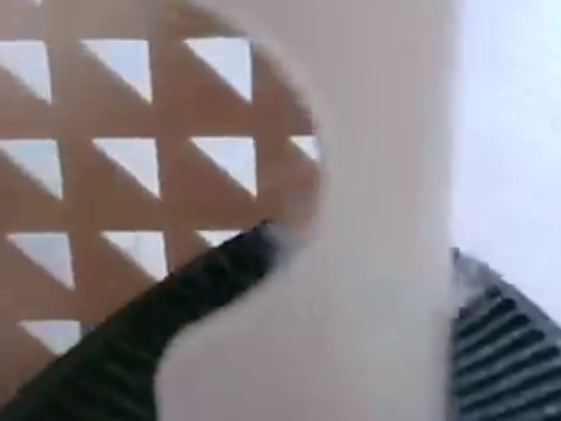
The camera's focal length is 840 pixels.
> Find the distance between the spot at (37,408) and the spot at (87,386). Answer in centimetres.
0.6 centimeters
> What distance is the spot at (130,394) from the camera at?
Options: 19.2 centimeters | 9.4 centimeters
9.4 centimeters
> how far away is the spot at (550,416) from the camera in this shot
Options: 1.8 centimeters | 5.2 centimeters | 3.0 centimeters | 8.9 centimeters
8.9 centimeters
> What's the camera's distance to the spot at (87,386)?
Options: 9.5 centimeters | 16.9 centimeters
9.5 centimeters
> What's the depth of the spot at (510,418) in this frame?
Options: 17.0 centimeters | 8.9 centimeters
8.9 centimeters
> What's the distance to the spot at (537,346) from the camera position?
Options: 15.9 centimeters | 9.8 centimeters | 42.3 centimeters | 26.0 centimeters
9.8 centimeters
> Depth to the spot at (37,408), please.
Options: 9.2 centimeters | 4.7 centimeters
9.2 centimeters
> Estimate how far from the lens the spot at (24,420) is.
Options: 1.0 centimeters | 2.1 centimeters | 9.1 centimeters | 4.4 centimeters
9.1 centimeters
